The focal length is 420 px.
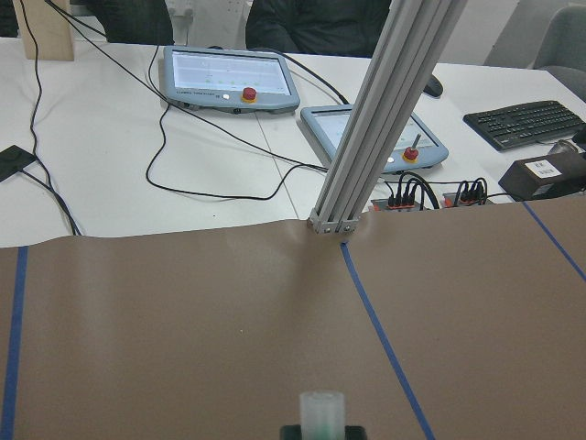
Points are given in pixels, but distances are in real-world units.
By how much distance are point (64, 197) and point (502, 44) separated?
2.192 m

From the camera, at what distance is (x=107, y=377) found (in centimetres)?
42.4

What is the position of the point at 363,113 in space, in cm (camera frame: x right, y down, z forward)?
(7.8, -12.0, 47.0)

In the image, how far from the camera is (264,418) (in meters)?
0.432

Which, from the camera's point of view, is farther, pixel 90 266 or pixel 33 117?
pixel 33 117

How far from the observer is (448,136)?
1.080 m

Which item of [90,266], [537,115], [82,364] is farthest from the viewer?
[537,115]

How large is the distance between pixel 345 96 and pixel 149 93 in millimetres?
480

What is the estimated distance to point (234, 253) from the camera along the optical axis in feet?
1.832

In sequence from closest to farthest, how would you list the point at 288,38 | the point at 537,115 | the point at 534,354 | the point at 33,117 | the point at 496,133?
the point at 534,354 < the point at 33,117 < the point at 496,133 < the point at 537,115 < the point at 288,38

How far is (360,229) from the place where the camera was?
2.096 ft

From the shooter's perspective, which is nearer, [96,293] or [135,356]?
[135,356]

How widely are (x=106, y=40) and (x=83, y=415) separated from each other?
0.945m

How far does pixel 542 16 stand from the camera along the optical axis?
2.008 meters

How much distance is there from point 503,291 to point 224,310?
1.343 ft

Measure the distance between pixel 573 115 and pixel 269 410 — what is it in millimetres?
1336

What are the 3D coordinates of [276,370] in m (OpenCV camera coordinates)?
(-0.018, 0.164, 0.468)

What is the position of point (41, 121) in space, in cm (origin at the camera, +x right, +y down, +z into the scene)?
(-47.0, -18.7, 79.2)

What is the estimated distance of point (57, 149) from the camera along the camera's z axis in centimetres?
75.4

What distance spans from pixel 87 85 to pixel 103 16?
0.320 m

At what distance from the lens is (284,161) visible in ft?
2.861

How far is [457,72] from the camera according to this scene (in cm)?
135.2

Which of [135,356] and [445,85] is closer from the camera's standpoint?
[135,356]
